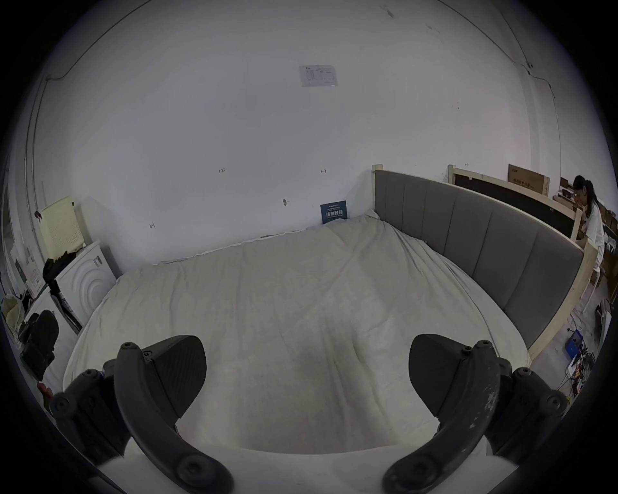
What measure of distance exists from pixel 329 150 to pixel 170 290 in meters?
1.167

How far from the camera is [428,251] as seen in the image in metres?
0.630

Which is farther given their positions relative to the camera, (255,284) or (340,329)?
(255,284)

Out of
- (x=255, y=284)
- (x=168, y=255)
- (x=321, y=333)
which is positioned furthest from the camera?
(x=168, y=255)

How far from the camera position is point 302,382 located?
1.127ft

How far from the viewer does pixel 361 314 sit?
0.488 m

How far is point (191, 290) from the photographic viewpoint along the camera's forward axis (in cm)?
68.8

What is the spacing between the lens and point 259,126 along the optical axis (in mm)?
876

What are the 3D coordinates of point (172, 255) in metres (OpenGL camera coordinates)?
(-0.998, -0.055, -1.090)

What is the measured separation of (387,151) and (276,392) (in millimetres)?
1374

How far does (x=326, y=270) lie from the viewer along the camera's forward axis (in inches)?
27.38

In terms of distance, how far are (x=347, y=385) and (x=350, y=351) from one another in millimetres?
89

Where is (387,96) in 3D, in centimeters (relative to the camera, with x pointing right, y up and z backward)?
(53.2, 102.6, -88.2)

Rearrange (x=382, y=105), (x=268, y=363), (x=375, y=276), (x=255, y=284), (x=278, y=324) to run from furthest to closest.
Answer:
1. (x=382, y=105)
2. (x=255, y=284)
3. (x=375, y=276)
4. (x=278, y=324)
5. (x=268, y=363)

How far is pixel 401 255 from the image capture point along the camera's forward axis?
66.9 centimetres

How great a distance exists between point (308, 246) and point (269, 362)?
594 mm

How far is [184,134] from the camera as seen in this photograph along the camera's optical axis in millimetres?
786

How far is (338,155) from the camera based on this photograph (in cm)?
103.8

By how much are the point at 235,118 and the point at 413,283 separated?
1187 mm

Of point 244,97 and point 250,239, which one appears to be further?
point 250,239

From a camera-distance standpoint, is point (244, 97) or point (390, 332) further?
point (244, 97)

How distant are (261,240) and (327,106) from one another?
922mm

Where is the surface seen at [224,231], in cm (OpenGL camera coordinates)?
(-55.4, 10.4, -110.7)
